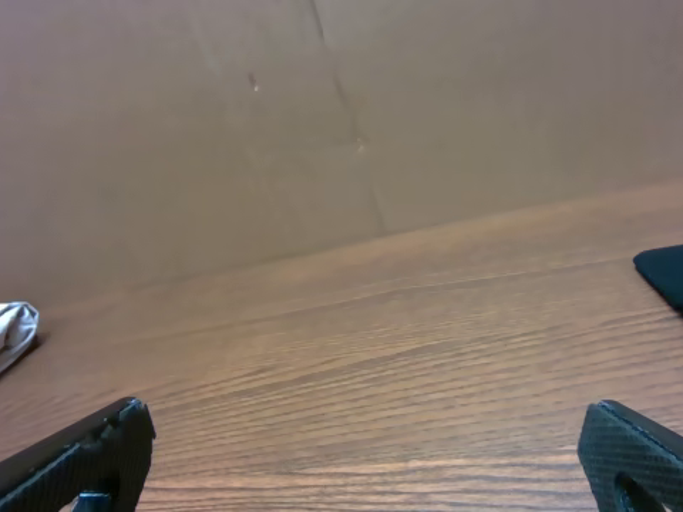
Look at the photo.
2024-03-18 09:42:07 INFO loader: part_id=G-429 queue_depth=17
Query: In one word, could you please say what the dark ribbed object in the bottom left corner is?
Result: Gripper
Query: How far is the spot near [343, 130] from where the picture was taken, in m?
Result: It's about 0.575m away.
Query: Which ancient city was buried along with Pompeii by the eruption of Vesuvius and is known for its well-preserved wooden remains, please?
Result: Herculaneum
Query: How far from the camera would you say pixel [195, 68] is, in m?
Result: 0.567m, roughly.
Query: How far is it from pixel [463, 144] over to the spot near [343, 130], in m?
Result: approx 0.149m
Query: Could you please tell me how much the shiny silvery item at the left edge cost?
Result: I'm afraid the photo doesn't show what it cost, so I can't tell.
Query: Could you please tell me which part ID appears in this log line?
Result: The part ID in the log line is G-429.
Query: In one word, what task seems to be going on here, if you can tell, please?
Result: Unclear
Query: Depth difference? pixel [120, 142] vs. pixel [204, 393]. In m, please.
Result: About 0.187m.
